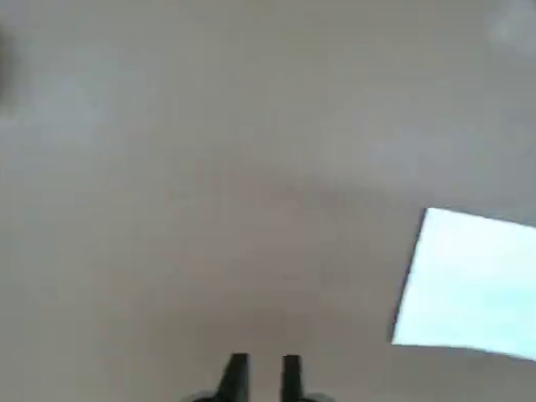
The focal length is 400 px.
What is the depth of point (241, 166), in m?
0.494
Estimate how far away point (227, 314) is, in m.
0.536
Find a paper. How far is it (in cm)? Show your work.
Location: (495, 286)
Edges: (487, 350), (511, 223)
Size in the image = √((511 - 487)² + (350 - 223)²) = 129 px
Actual size ≈ 20.5 cm
Depth = focal length · actual size / size in the image = 400 · 20.5 / 129 = 63.6 cm
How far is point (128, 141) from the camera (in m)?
0.461
